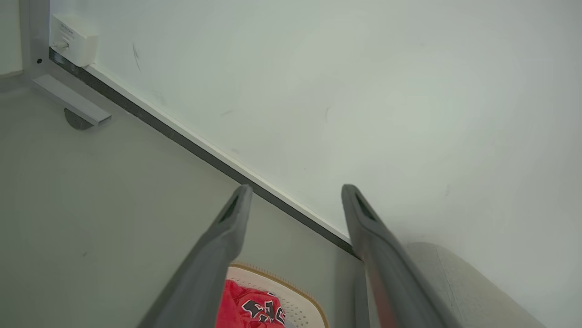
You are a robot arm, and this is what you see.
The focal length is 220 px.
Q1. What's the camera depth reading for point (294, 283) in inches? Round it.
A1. 26 inches

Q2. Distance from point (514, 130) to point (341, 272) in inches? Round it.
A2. 26 inches

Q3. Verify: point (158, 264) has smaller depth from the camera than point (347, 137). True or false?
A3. true

